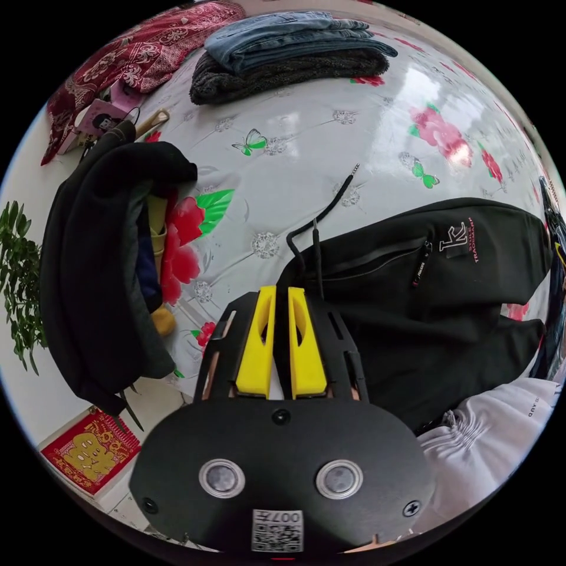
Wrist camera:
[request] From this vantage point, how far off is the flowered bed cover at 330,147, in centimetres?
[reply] 21.7cm
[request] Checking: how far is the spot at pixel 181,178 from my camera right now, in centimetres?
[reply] 22.8cm
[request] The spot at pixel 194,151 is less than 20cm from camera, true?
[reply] no
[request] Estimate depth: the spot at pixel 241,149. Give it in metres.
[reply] 0.239m
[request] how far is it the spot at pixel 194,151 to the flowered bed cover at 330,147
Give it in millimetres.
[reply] 282mm
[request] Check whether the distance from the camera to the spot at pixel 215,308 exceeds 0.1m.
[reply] yes
